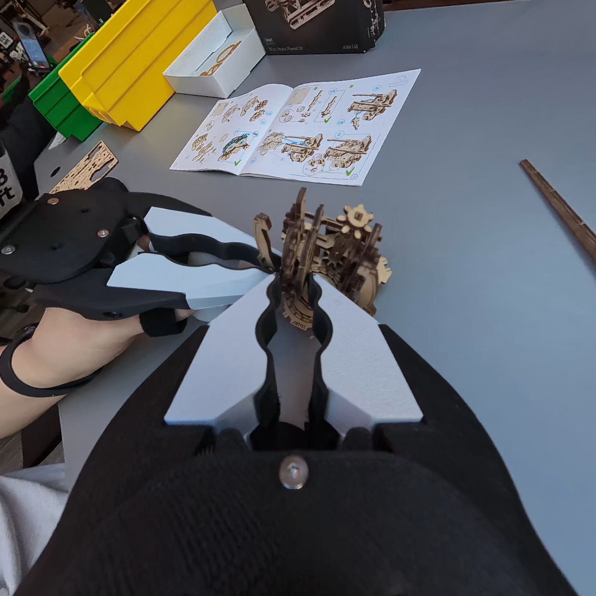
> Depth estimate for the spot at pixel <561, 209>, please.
14.2 centimetres
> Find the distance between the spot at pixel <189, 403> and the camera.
6.7 centimetres
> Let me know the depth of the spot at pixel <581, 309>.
12.5 centimetres
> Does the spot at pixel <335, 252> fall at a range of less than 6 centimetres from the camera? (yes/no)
no
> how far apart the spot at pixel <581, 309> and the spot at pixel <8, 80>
462.7 centimetres
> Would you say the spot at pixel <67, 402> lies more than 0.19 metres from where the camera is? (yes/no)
yes
